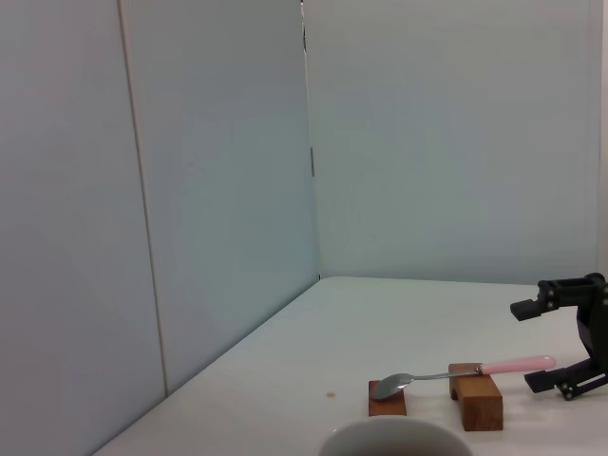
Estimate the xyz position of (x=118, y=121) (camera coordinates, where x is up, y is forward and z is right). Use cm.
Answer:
(9.5, 50.7, -15.6)

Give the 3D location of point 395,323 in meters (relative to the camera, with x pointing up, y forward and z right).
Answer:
(-0.114, 0.705, 0.119)

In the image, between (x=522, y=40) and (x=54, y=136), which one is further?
(x=522, y=40)

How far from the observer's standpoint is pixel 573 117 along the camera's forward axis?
78.2 cm

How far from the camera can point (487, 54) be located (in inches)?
31.48

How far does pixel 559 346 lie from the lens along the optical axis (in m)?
0.604

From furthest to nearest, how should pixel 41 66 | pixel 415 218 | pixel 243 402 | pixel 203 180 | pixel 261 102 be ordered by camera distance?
pixel 415 218, pixel 261 102, pixel 203 180, pixel 243 402, pixel 41 66

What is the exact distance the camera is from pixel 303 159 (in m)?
0.893

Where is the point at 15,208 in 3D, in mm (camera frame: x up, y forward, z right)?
(15, 411, -198)

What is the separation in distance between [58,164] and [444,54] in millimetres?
574

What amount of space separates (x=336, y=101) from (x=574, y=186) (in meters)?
0.359

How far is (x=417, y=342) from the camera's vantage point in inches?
25.28

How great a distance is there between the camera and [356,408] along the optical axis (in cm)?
50.9

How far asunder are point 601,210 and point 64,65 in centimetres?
69.4

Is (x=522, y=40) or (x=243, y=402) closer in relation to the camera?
(x=243, y=402)

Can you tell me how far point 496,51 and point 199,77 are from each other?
42.2 cm

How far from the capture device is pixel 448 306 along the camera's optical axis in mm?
751

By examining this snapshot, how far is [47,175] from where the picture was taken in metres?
0.437

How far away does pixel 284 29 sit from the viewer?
0.823 m

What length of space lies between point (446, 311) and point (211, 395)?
33.0 centimetres

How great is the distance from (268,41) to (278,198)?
21.0cm

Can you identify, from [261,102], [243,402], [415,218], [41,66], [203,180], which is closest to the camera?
[41,66]

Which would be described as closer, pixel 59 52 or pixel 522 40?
pixel 59 52
